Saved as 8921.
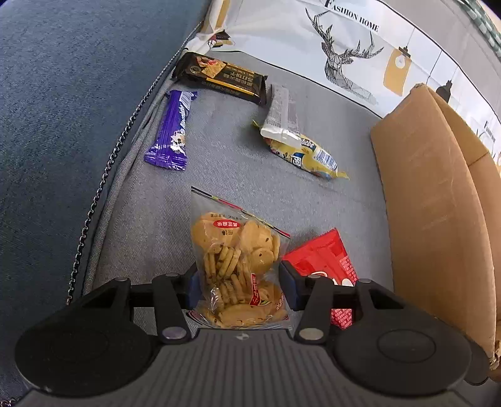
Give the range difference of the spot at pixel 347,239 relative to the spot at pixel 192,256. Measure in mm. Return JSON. {"value_mm": 51}
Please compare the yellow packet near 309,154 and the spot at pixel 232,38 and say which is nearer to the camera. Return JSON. {"value": "yellow packet near 309,154"}
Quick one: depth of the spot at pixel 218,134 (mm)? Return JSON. {"value_mm": 239}
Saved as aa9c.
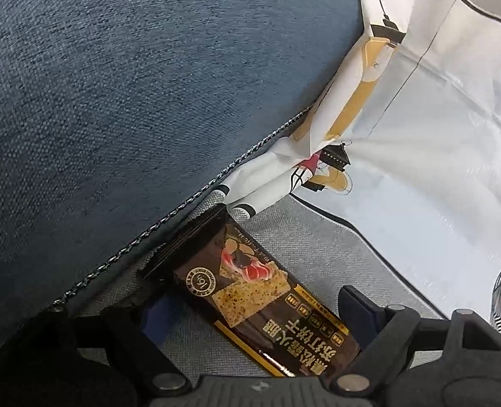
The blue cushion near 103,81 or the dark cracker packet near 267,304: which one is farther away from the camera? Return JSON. {"value": "dark cracker packet"}
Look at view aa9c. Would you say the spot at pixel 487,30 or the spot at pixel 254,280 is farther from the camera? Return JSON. {"value": "spot at pixel 487,30"}
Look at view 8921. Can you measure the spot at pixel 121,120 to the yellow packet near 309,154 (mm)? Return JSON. {"value_mm": 186}
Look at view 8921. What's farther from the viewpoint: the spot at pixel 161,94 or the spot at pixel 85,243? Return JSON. {"value": "spot at pixel 161,94"}
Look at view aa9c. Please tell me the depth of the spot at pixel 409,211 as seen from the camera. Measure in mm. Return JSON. {"value_mm": 250}
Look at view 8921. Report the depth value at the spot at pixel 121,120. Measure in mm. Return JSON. {"value_mm": 157}
